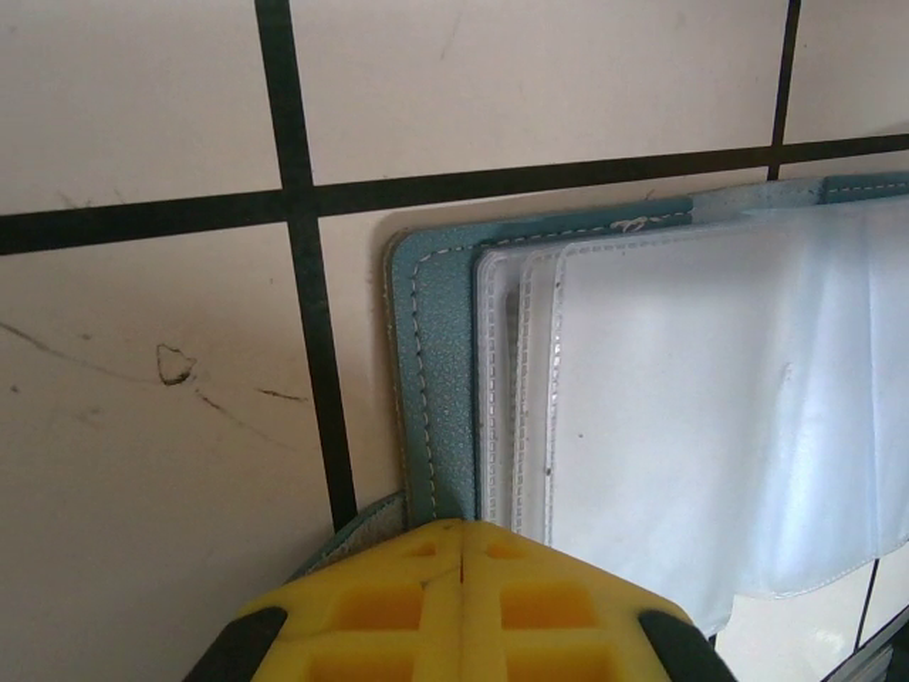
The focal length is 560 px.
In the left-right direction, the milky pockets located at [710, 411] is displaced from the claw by 5.0 cm to the right.
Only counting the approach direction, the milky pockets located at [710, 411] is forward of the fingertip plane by 2.6 cm.
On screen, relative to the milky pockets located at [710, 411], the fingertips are lower.
